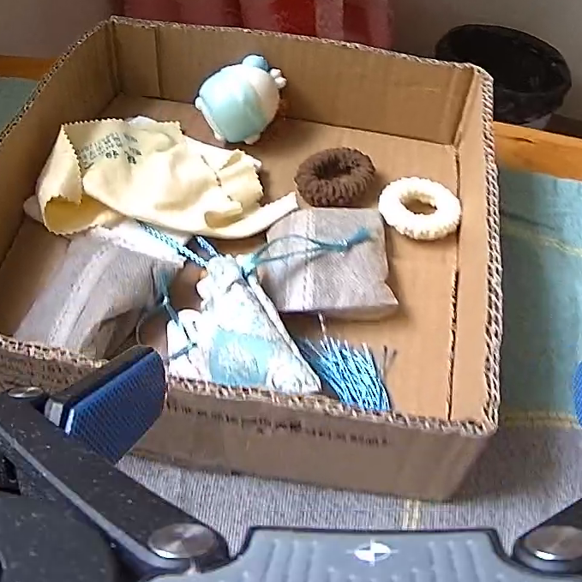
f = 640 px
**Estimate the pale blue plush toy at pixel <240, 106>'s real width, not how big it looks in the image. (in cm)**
4.9 cm

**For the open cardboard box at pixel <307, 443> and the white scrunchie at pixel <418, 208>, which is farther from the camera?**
the white scrunchie

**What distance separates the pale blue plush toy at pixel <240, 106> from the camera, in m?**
0.381 m

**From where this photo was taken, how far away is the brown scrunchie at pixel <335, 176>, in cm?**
39.2 cm

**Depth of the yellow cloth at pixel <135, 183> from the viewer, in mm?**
342 mm

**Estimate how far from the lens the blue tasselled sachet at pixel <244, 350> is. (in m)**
0.265 m

